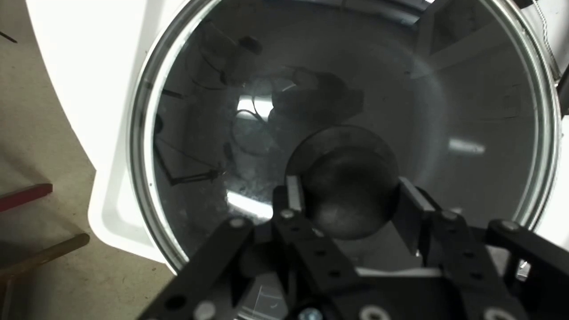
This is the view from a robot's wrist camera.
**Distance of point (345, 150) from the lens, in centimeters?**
15 centimeters.

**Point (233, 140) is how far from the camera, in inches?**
8 inches.

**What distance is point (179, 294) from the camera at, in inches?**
3 inches.

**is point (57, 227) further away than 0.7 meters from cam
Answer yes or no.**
Yes.

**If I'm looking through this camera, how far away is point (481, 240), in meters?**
0.12 meters.

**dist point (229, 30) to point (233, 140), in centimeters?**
6 centimeters.

